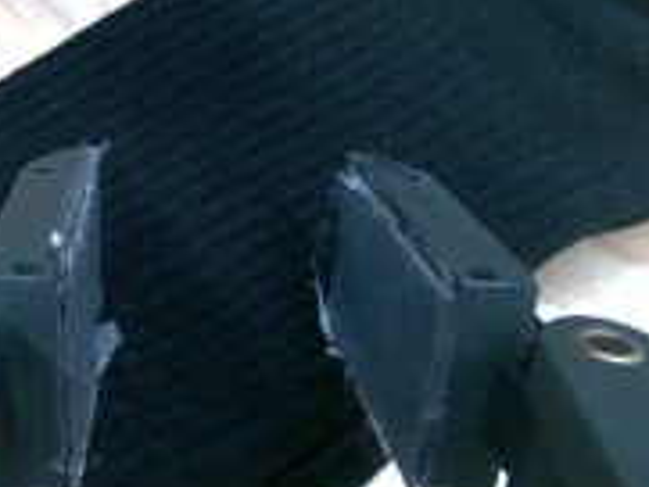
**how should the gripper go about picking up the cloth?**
pinch a fold and lift gently

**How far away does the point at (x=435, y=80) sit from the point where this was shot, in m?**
0.132

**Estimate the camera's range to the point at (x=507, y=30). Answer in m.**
0.141

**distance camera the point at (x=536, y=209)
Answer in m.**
0.122

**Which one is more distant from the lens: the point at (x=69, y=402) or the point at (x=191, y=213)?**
point at (x=191, y=213)

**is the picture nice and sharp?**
no, it's blurry and low-res

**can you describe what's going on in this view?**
two dark gripper jaws are open in the foreground, with worn, frayed pads on their inner faces. behind them is a dark ribbed piece of fabric lying on a pale surface.

